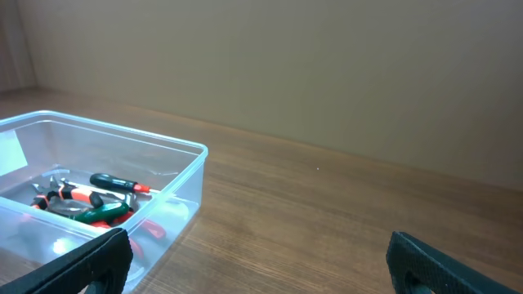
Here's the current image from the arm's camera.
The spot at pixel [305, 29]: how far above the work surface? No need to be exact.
About 25 cm
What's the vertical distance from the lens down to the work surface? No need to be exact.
About 27 cm
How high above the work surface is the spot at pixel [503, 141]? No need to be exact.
About 9 cm
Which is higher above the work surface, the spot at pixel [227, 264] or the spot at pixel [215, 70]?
The spot at pixel [215, 70]
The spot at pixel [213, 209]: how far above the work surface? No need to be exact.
About 0 cm
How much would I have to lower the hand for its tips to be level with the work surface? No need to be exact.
About 20 cm
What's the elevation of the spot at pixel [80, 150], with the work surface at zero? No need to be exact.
About 4 cm
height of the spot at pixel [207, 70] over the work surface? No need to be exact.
About 14 cm
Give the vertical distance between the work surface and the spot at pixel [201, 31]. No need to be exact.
About 23 cm
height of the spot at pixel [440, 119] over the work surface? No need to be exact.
About 12 cm
